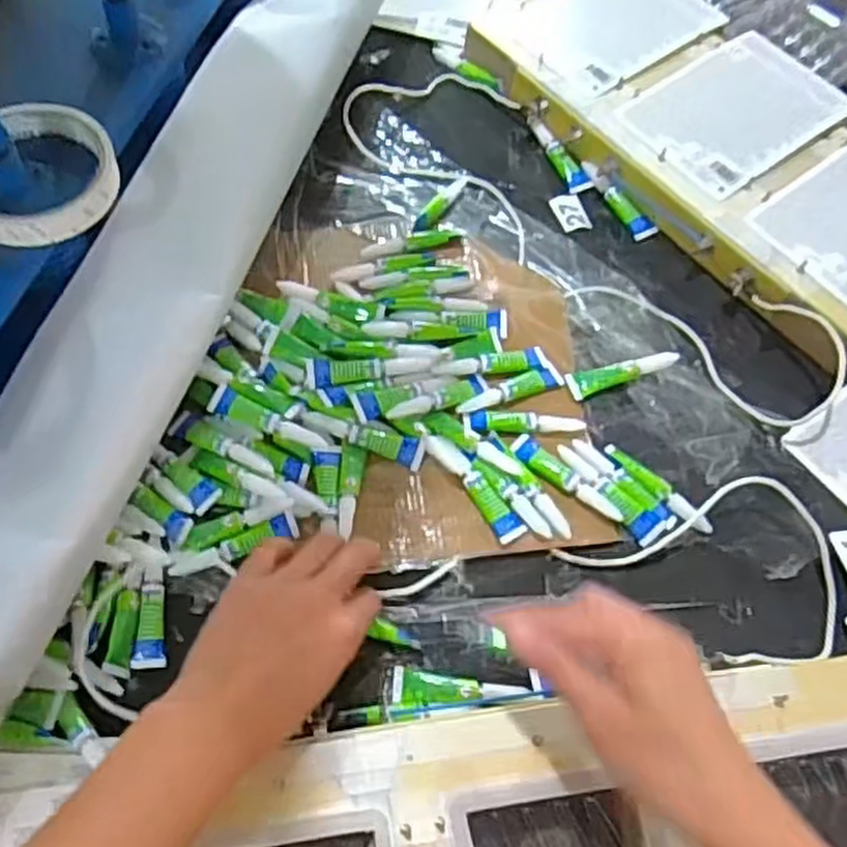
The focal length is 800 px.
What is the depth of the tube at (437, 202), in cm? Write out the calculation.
Endpoints: (464, 176), (415, 233)
Actual span ≈ 5.8 cm
Span in pixels = √((464 − 415)² + (233 − 176)²) = 75 px
Distance from the camera = focal length × actual span / span in pixels = 800 × 5.8 / 75 = 61.9 cm
